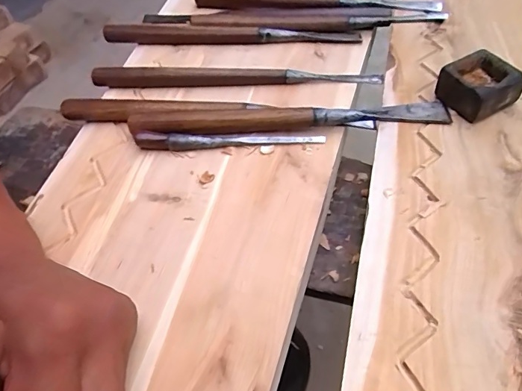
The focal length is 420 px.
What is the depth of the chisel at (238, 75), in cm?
37.1
